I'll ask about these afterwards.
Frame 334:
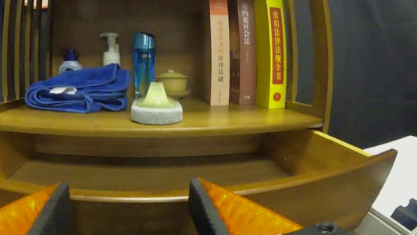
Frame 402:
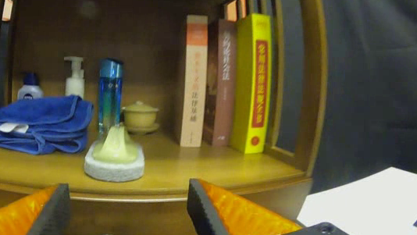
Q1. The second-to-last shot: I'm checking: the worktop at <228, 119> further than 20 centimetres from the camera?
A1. yep

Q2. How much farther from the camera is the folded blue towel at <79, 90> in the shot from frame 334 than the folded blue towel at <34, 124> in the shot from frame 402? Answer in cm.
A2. 7.9 centimetres

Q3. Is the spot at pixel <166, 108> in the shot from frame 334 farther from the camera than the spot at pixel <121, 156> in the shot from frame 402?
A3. yep

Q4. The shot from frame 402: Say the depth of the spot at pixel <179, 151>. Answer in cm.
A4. 46.1 centimetres

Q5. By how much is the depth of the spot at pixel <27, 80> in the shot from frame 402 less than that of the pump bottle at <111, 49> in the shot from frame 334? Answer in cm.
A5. 12.4 centimetres

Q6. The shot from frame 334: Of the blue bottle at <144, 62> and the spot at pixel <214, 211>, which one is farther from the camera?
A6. the blue bottle at <144, 62>

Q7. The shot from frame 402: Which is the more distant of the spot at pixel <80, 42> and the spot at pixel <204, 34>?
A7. the spot at pixel <80, 42>

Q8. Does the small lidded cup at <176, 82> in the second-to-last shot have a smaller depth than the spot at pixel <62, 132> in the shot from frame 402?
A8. nope

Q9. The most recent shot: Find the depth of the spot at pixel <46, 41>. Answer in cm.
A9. 52.0 centimetres

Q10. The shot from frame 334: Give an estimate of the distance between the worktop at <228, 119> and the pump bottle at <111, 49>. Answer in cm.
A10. 40.2 centimetres

